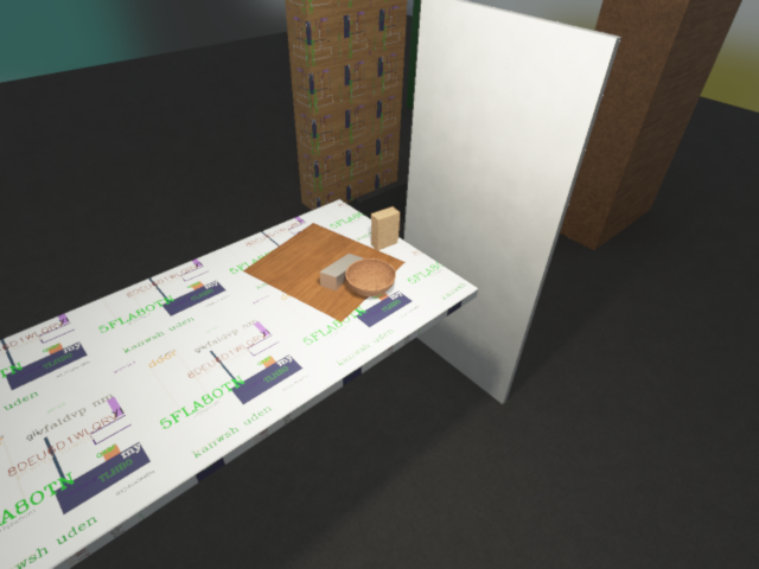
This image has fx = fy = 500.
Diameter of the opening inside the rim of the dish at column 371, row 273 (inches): 4.4
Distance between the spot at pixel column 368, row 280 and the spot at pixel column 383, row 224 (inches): 6.1
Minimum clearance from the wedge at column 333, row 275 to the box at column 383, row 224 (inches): 1.8
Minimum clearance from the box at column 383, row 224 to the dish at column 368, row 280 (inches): 3.3
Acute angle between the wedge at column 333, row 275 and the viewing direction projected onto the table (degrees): 23
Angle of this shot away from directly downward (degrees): 50
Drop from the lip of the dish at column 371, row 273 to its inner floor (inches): 1.4
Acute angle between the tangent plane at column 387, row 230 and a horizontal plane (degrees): 90
